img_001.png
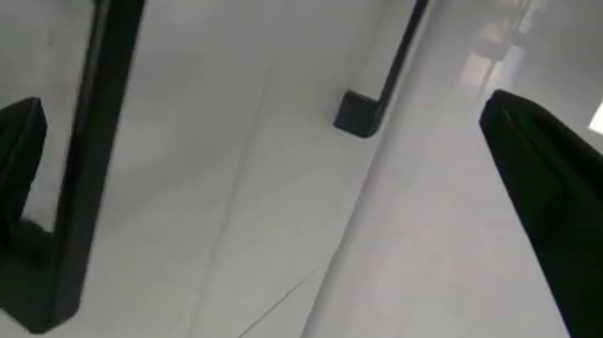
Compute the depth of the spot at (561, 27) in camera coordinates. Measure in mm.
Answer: The image puts the spot at (561, 27) at a depth of 426 mm.
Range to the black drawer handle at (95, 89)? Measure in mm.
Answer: Along the camera's viewing axis, the black drawer handle at (95, 89) is 113 mm out.
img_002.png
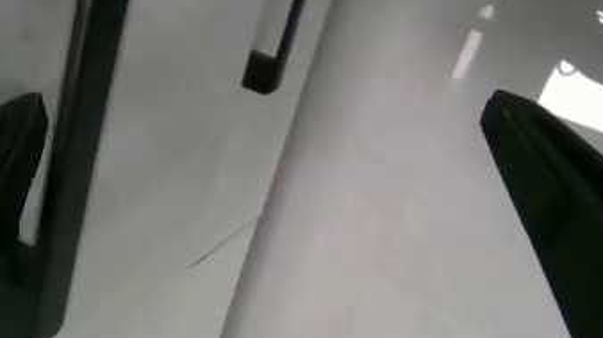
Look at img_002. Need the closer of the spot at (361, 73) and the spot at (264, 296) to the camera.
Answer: The spot at (361, 73) and the spot at (264, 296) differ in depth, and the closer of them is the spot at (361, 73).
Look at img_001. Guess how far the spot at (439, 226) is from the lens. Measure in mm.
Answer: The camera is separated from the spot at (439, 226) by 491 mm.
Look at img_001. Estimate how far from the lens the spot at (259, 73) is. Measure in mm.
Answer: The spot at (259, 73) sits 236 mm from the camera.
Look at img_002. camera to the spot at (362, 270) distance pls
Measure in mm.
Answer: Looking through the camera, the spot at (362, 270) is about 525 mm away.
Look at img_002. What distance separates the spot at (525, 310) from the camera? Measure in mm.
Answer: The range from the camera to the spot at (525, 310) is 483 mm.
